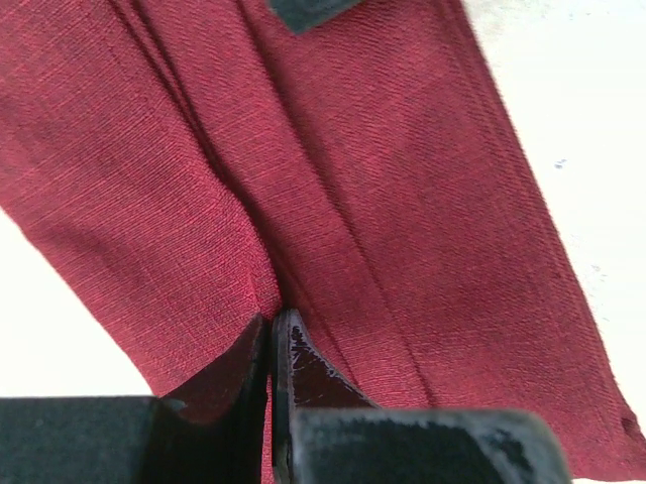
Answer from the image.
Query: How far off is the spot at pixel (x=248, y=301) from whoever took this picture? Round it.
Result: Around 15 cm.
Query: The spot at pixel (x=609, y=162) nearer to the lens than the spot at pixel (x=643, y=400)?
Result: Yes.
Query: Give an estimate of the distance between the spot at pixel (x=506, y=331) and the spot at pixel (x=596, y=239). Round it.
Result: About 4 cm, straight-line.
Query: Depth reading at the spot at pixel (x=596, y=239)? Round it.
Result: It's about 13 cm away.
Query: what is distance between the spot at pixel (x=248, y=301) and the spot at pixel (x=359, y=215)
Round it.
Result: Best guess: 5 cm.
